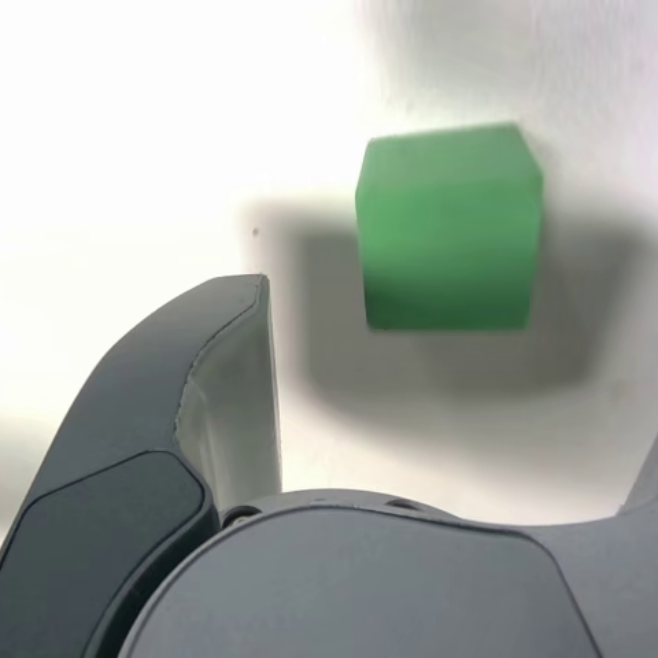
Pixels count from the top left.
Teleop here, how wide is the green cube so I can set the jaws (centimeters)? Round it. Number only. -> 4
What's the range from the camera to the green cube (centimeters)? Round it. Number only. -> 12
